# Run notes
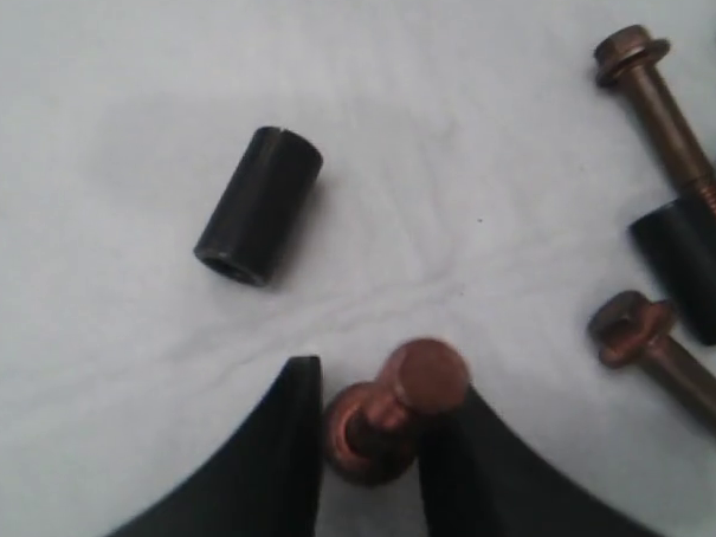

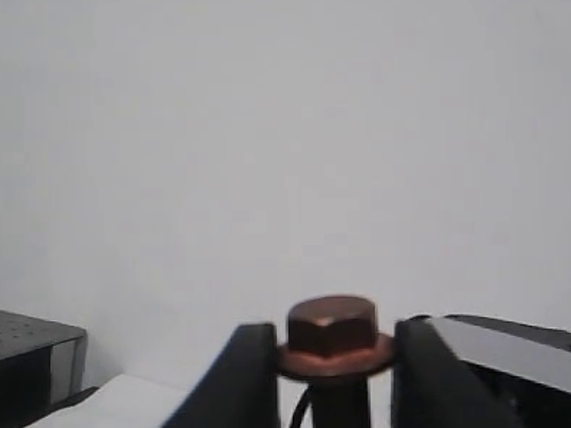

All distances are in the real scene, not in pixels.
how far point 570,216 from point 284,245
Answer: 32.2 centimeters
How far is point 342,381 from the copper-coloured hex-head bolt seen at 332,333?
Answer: 0.7 centimeters
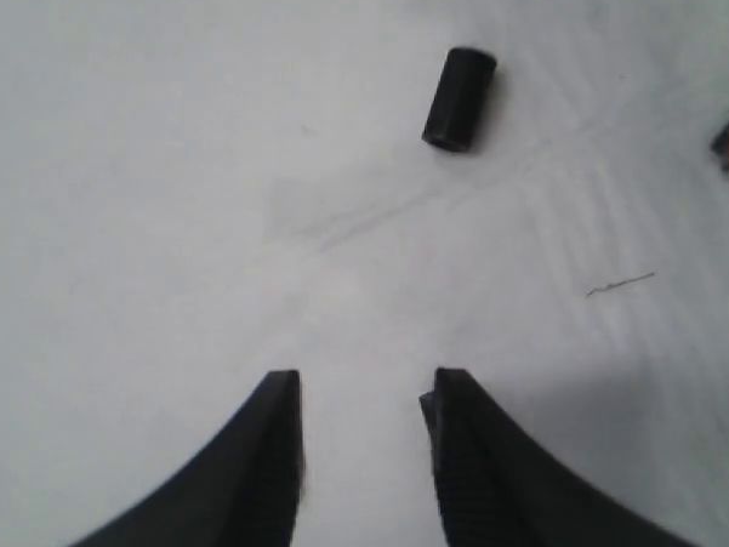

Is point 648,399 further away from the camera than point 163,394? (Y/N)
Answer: N
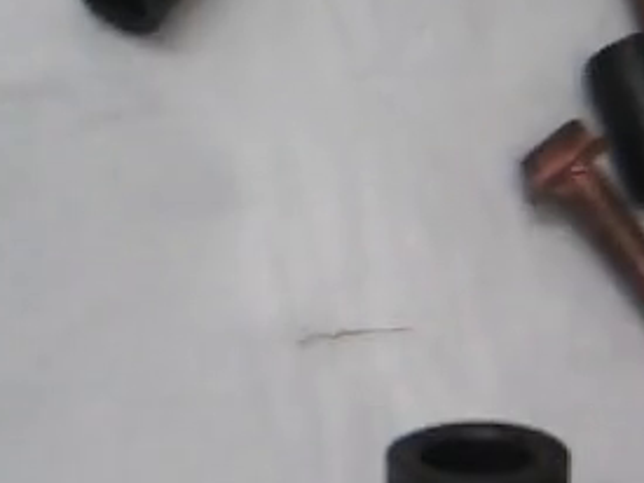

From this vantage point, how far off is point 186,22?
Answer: 21.9 centimeters
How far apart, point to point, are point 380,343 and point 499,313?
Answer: 2.6 centimeters
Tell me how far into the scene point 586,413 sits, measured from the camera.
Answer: 21.4 centimeters
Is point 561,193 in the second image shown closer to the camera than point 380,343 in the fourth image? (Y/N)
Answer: N
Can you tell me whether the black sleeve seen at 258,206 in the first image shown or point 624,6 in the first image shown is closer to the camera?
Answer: the black sleeve seen at 258,206 in the first image shown
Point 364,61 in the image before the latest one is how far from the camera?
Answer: 25.8 centimeters
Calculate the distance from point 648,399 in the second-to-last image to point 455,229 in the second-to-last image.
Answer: 9.0 centimeters
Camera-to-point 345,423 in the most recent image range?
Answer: 19.9 centimeters
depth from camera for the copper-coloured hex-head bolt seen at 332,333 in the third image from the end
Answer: 11.2 centimeters
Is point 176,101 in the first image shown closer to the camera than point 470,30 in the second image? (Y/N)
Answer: Y
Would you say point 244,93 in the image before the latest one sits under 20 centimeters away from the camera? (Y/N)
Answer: N
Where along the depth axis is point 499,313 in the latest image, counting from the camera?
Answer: 21.6 centimeters
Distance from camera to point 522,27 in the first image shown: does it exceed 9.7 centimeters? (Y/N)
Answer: Y
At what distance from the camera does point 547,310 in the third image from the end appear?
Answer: 75.2 centimeters
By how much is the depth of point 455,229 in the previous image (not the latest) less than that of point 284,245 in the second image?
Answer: 61.0 centimeters
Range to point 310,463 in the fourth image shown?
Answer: 19.5 centimeters
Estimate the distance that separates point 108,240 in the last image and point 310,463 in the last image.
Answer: 5.0 centimeters
